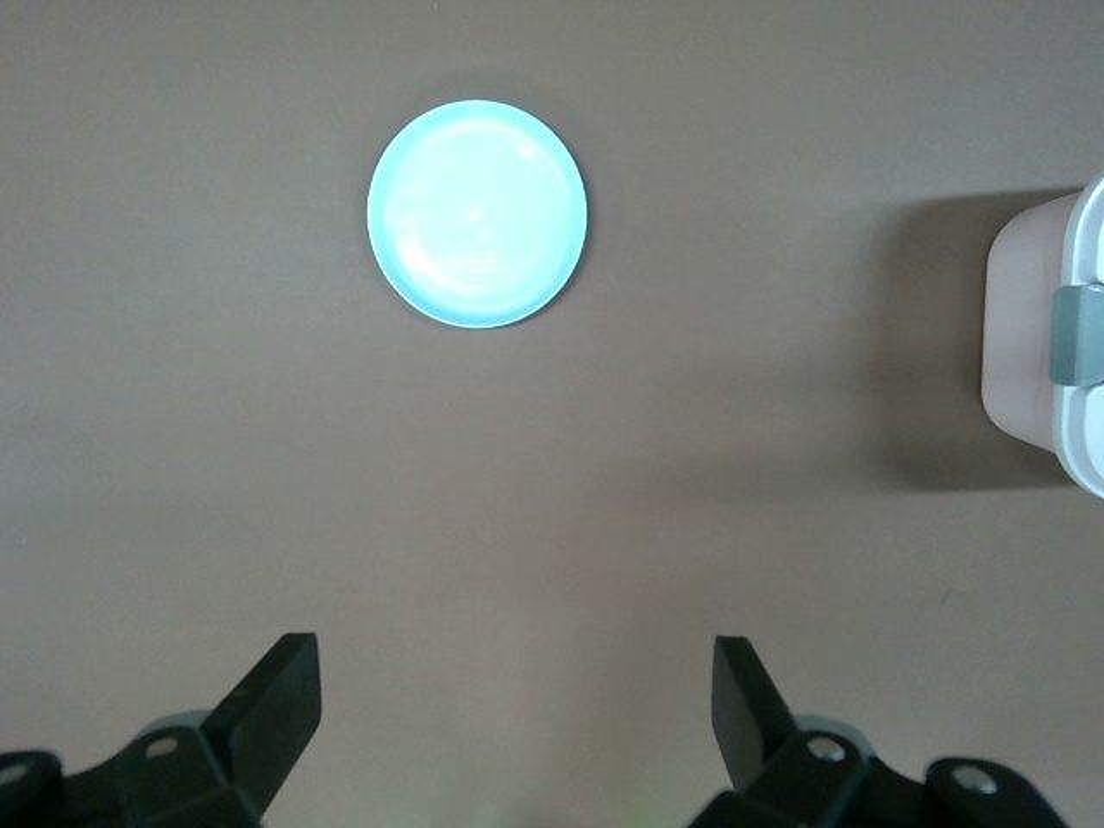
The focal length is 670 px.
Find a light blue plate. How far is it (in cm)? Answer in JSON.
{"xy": [480, 213], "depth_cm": 56.6}
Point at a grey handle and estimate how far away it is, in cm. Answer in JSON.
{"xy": [1078, 337], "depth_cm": 42.3}
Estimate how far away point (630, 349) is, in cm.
58.9
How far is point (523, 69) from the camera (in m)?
0.55
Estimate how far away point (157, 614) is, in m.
0.65
